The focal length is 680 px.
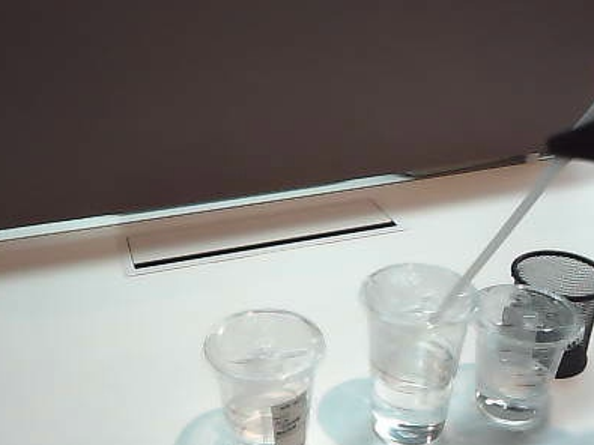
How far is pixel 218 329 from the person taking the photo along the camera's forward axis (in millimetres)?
544

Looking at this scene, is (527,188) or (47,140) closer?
(47,140)

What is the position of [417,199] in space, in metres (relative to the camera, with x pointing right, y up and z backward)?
(0.187, 0.036, -1.071)

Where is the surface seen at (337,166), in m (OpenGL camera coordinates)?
(0.063, 0.087, -1.066)

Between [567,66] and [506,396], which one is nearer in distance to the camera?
[506,396]

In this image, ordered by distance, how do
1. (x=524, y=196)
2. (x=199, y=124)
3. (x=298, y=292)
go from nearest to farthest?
(x=298, y=292), (x=199, y=124), (x=524, y=196)

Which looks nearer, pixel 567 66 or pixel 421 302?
pixel 421 302

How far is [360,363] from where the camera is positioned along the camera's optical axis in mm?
705

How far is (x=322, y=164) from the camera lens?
1.06 meters

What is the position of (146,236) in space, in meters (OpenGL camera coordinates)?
(-0.213, -0.020, -0.964)

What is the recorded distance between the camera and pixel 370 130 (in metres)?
1.05

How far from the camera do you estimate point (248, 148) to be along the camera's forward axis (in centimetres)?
100.3

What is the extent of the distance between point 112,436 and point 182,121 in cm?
47.7

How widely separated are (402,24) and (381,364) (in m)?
0.59

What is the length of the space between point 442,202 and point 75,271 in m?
0.55

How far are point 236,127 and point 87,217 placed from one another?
0.815 feet

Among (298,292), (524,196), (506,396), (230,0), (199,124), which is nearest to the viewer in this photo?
(506,396)

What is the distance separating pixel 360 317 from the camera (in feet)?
2.56

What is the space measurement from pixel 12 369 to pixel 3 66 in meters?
0.38

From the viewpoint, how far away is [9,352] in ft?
2.39

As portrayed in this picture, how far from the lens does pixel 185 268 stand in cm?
88.4

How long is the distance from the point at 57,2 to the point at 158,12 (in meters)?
0.12

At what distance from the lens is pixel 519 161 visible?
120.3 cm
